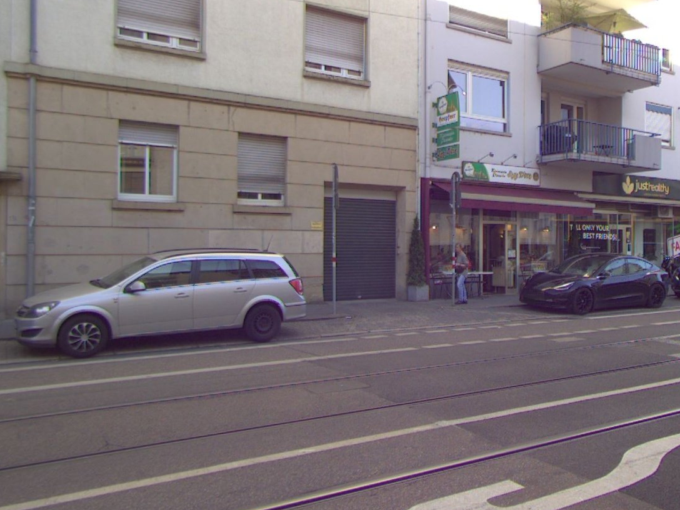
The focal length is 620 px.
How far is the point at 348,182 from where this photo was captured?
1627 cm

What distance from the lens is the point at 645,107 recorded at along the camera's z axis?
69.5ft

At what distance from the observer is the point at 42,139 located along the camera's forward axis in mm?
12984

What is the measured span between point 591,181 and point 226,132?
1227 cm

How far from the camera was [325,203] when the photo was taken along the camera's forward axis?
16.0 m

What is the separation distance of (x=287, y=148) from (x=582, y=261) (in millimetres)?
8468

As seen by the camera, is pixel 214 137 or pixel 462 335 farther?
pixel 214 137

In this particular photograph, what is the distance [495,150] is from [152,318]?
1158 centimetres

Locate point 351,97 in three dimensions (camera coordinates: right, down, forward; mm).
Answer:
(322, -3897, 15889)

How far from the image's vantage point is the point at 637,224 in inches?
927

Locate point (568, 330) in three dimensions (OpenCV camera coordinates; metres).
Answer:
(3.97, 1.27, 10.32)

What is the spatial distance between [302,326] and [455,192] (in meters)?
5.57

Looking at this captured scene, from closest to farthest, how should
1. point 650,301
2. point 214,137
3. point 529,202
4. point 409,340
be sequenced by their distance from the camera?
point 409,340
point 214,137
point 650,301
point 529,202

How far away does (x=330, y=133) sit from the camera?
615 inches

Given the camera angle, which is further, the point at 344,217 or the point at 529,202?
the point at 529,202

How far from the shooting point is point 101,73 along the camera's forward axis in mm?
13292

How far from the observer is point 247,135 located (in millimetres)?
14912

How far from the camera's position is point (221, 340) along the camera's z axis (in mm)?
10725

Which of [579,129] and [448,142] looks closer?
[448,142]

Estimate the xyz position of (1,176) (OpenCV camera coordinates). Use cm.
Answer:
(-632, -144, 1274)

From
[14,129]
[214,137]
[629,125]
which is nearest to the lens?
[14,129]

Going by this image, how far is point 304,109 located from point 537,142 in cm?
901

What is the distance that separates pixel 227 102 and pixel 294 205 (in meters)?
2.73
